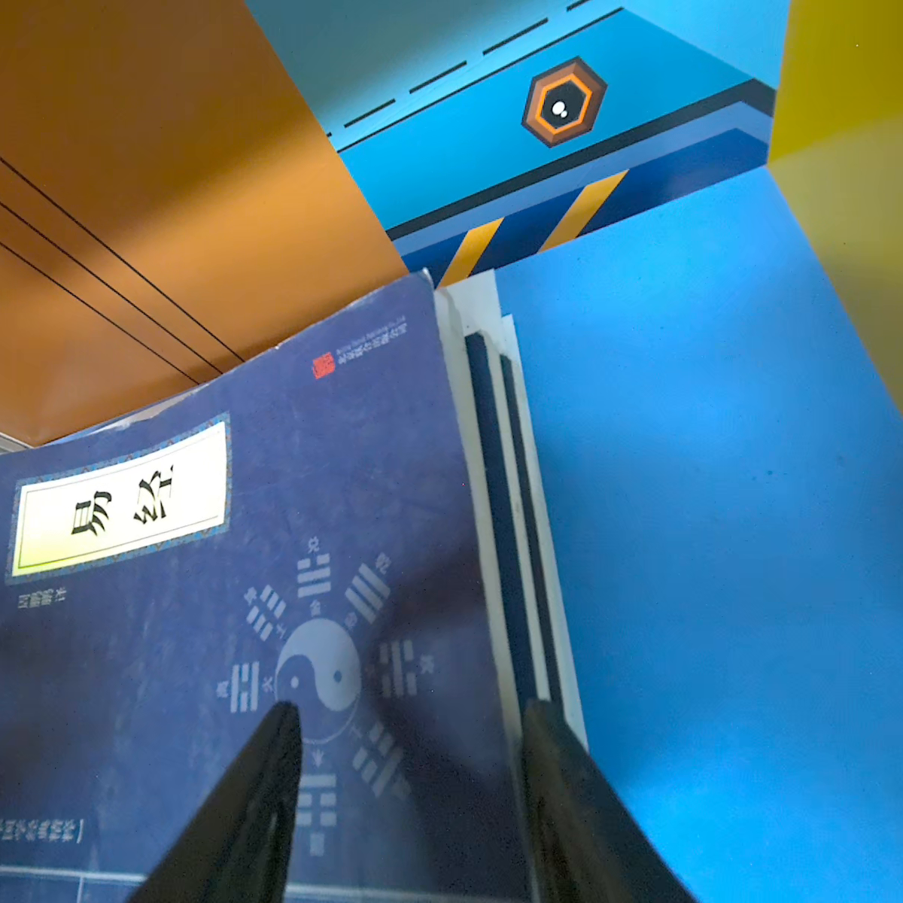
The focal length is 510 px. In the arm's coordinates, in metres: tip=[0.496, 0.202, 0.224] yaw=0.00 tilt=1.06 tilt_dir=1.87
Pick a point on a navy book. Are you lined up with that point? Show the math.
Navy book: at (238, 553)
Spot straight below the gripper: (423, 729)
Error right in the picture ≈ -0.054 m
Error up in the picture ≈ 0.040 m
Picture right, in the arm's axes = (cos(yaw), sin(yaw)) = (cos(0.00), sin(0.00)) = (1.000, 0.000)
Picture up, in the arm's axes = (-sin(yaw), cos(yaw)) = (0.000, 1.000)
Move = error right × picture right + error up × picture up = -0.054 × (1.000, 0.000) + 0.040 × (0.000, 1.000) = (-0.054, 0.040) m
New position = tip + move = (0.496, 0.202) + (-0.054, 0.040) = (0.442, 0.242) m
Length of the move = √((-0.054)² + 0.040²) = 0.067 m
Lined up (within 0.02 m)? 0.067 ≥ 0.02, so no
